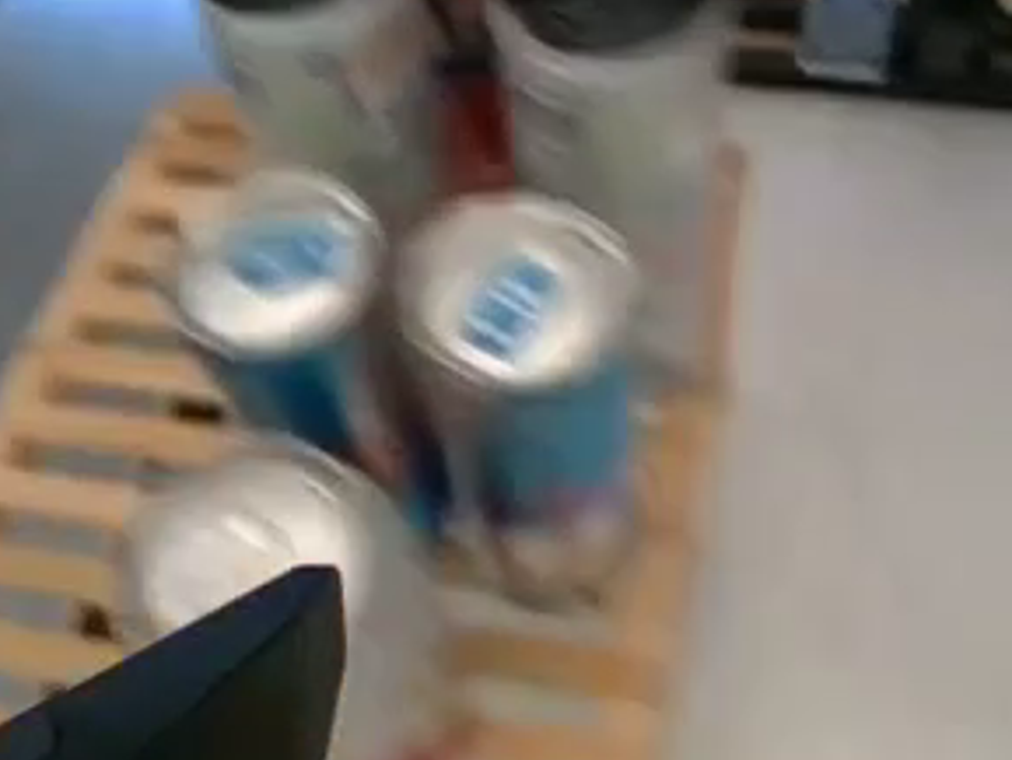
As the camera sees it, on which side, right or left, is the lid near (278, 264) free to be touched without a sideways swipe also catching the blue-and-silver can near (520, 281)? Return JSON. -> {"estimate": "left"}
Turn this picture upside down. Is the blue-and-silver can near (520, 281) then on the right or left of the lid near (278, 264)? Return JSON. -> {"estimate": "left"}
